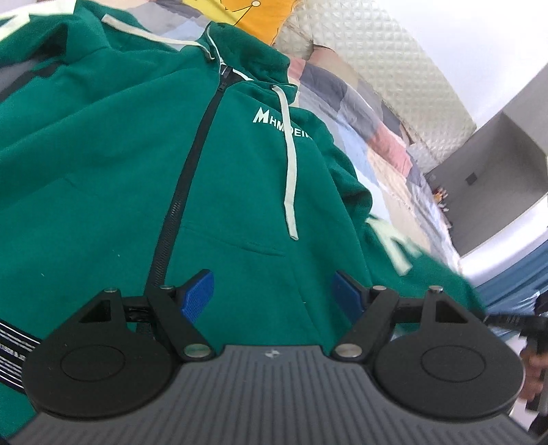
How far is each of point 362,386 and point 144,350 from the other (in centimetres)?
5.5

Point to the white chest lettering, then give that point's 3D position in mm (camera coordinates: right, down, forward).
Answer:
(281, 124), at (10, -158, 433)

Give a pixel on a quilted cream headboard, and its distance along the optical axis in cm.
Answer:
(376, 55), 98.7 cm

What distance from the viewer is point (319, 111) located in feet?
2.477

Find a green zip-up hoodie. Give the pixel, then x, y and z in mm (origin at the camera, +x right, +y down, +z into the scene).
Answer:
(113,164), at (-157, -50, 213)

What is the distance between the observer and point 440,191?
4.928 ft

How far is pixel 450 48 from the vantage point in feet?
3.034

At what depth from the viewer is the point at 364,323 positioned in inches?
2.86

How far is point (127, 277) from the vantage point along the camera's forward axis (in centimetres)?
17.4

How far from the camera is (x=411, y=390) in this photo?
0.042 metres

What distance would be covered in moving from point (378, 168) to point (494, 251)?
4.400ft

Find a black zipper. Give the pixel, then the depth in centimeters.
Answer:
(192, 164), 28.5 centimeters

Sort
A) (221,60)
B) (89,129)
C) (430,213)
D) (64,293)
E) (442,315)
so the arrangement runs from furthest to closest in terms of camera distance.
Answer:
(430,213)
(221,60)
(89,129)
(64,293)
(442,315)

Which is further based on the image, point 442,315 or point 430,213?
point 430,213

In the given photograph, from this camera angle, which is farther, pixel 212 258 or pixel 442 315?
pixel 212 258

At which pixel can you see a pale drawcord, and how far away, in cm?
(290,164), 37.7 cm

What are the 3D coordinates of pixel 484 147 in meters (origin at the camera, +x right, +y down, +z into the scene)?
(1.401, -0.459, 1.266)

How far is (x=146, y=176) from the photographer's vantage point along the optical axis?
0.235 metres

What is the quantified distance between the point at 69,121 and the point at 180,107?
0.176 meters

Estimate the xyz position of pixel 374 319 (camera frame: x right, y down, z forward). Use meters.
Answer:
(0.032, 0.033, 0.074)

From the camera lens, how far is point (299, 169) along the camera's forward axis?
372mm

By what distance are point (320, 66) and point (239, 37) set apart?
418 mm
